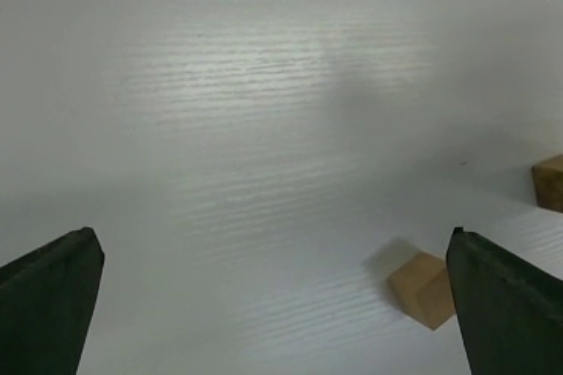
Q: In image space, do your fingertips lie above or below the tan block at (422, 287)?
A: above
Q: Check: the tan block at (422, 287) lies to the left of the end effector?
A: nope
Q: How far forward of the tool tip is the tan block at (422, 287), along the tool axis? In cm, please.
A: 8.8 cm
